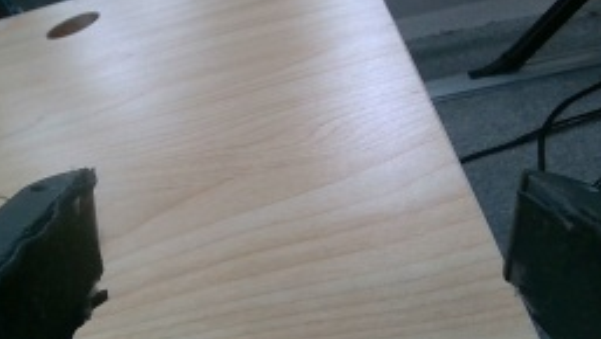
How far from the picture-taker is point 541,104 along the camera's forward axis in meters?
1.184

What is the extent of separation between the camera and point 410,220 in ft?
0.572

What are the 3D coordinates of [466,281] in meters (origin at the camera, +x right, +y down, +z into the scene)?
(0.048, 0.033, 0.151)

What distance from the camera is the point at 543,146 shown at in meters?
1.083

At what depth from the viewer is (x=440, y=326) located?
0.466 ft

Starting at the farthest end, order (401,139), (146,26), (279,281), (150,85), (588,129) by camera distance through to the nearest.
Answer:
1. (588,129)
2. (146,26)
3. (150,85)
4. (401,139)
5. (279,281)

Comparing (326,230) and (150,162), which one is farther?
(150,162)

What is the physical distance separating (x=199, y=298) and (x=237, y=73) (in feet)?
0.501

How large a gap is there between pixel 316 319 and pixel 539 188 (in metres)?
0.085

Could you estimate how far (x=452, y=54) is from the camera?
1.391 meters

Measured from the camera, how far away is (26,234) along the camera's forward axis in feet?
0.226

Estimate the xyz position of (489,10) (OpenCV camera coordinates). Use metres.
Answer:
(0.525, -0.445, 1.458)

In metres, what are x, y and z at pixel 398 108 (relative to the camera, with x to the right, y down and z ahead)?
(0.042, -0.027, 0.225)

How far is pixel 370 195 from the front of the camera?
188mm

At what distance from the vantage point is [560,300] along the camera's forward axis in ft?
0.266

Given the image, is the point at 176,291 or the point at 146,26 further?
the point at 146,26

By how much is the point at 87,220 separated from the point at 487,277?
0.114 meters

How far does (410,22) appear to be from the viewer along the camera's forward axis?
1.511 meters

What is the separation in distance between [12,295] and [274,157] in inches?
6.24

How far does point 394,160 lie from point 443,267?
0.055 metres

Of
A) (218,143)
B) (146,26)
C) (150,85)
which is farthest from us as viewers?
(146,26)

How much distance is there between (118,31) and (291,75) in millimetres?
193

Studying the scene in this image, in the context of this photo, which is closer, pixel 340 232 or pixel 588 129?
pixel 340 232
